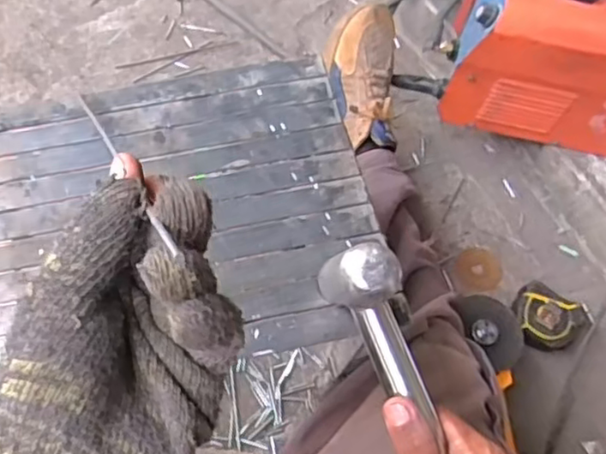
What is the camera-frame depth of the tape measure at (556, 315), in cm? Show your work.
Edges: (519, 290), (589, 327)
Actual size across the view ≈ 10.4 cm
Size in the image = √((589 − 519)² + (327 − 290)²) = 79 px
Focal length ≈ 640 px
Depth = focal length × actual size ÷ size in the image = 640 × 10.4 ÷ 79 = 84.3 cm
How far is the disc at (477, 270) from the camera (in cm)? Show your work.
Edges: (452, 269), (502, 269)
Actual size across the view ≈ 7.1 cm
Size in the image = 502 − 452 = 50 px
Depth = focal length × actual size ÷ size in the image = 640 × 7.1 ÷ 50 = 90.9 cm
